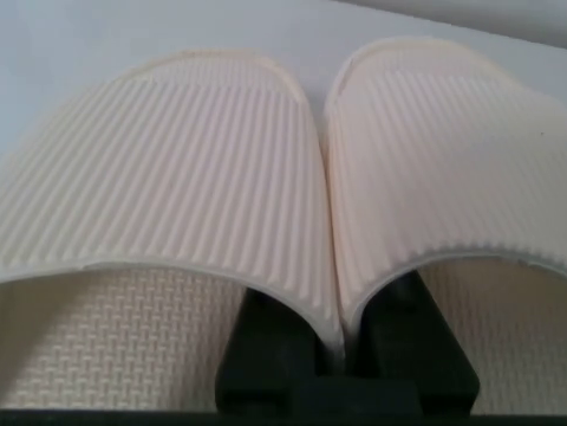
**Question:** Which is at less depth: pixel (233, 36) or pixel (93, 18)?
**Answer:** Pixel (233, 36).

**Question:** What is the depth value of pixel (481, 30)? No need to be exact.
**Answer:** 25 cm.

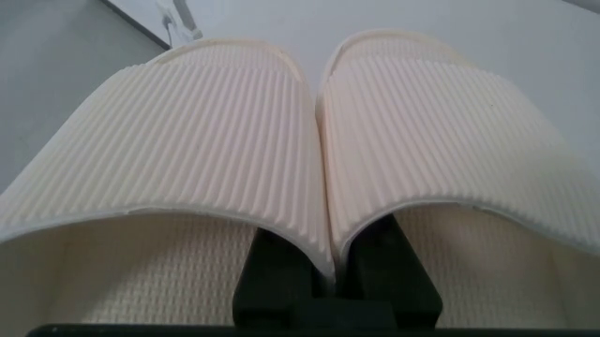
**Question:** Which is at less depth: pixel (419, 28) or pixel (88, 53)?
**Answer:** Pixel (419, 28).

**Question:** What is the depth value of pixel (48, 63)? No need to be exact.
**Answer:** 153 cm.

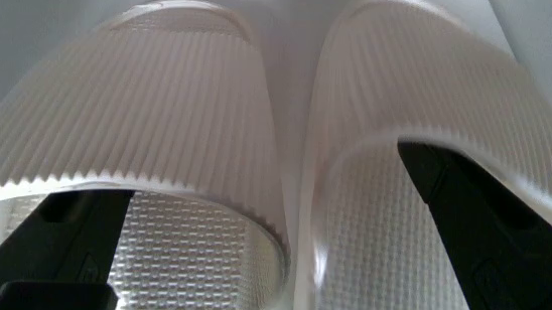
**Question:** Which is at less depth: pixel (475, 8) or pixel (38, 35)?
**Answer:** Pixel (38, 35).

**Question:** What is the depth value of pixel (324, 8)? No need to be exact.
**Answer:** 20 cm.

